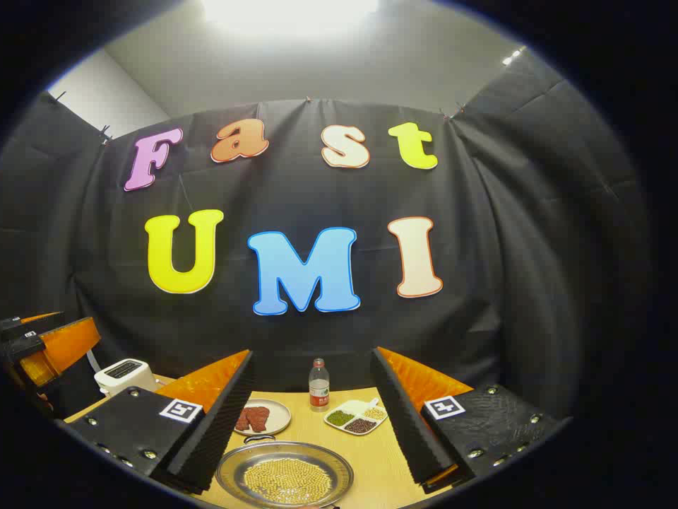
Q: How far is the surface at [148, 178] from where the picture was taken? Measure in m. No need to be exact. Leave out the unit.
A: 0.64
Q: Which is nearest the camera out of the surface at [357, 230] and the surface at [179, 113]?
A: surface at [357, 230]
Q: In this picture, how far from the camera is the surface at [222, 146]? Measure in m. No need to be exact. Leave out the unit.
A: 0.72
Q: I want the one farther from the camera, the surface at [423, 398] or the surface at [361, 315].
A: surface at [361, 315]
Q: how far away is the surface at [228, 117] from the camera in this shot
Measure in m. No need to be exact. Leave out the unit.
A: 0.75
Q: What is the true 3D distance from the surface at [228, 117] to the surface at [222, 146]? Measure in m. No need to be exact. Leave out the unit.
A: 0.21
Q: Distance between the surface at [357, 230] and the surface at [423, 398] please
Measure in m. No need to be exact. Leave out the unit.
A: 0.70
